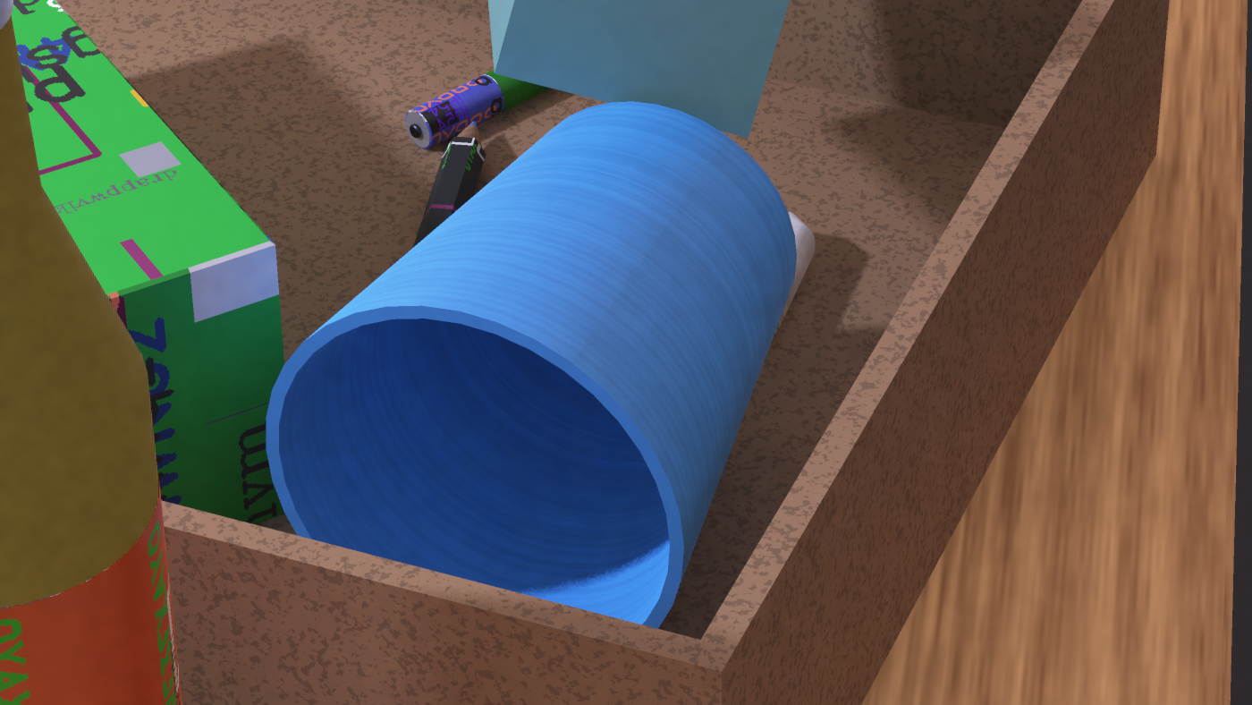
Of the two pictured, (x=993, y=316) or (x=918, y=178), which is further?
(x=918, y=178)

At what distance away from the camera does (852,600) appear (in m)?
0.78

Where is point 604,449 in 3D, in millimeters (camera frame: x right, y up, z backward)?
(-5, -21, -849)

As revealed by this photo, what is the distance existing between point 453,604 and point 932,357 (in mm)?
131

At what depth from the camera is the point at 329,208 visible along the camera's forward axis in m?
0.94

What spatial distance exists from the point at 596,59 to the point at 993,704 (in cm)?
16.2

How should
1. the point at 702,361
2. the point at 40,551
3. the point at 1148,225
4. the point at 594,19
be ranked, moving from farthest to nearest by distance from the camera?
the point at 1148,225 > the point at 594,19 > the point at 702,361 > the point at 40,551

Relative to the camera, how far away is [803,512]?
2.413 ft

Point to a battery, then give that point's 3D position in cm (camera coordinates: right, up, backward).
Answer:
(466, 107), at (-4.0, 6.1, -96.6)

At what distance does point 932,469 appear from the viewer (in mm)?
817

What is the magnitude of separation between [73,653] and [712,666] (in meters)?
0.12

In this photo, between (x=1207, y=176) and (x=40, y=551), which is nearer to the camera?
(x=40, y=551)

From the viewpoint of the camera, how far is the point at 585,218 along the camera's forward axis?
791 mm

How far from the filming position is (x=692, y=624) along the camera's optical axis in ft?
2.69

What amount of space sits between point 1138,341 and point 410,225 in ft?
0.58

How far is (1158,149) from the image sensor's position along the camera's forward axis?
0.97 metres

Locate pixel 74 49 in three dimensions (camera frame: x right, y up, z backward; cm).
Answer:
(-12.3, 6.7, -87.0)

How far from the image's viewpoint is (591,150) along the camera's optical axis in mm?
818
